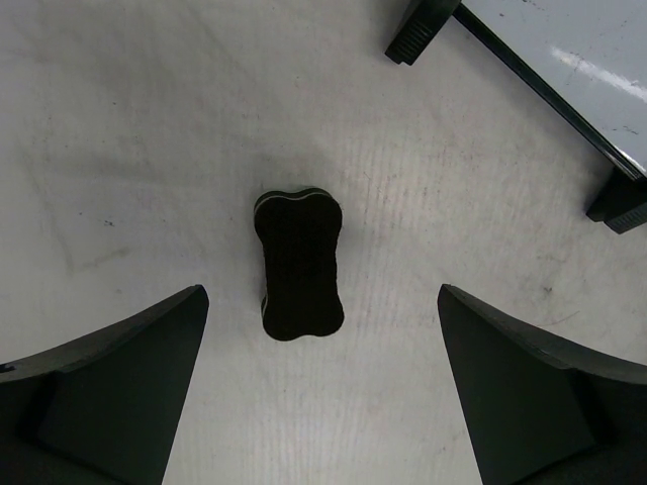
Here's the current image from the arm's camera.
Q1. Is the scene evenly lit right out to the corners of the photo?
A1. No, the light is uneven, and the picture is dimmer towards some of its edges.

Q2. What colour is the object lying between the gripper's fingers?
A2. Black

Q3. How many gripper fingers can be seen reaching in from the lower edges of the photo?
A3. Two gripper fingers can be seen, one on each side.

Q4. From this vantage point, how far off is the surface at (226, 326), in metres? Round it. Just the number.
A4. 0.20

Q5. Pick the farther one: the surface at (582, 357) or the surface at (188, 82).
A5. surface at (188, 82)

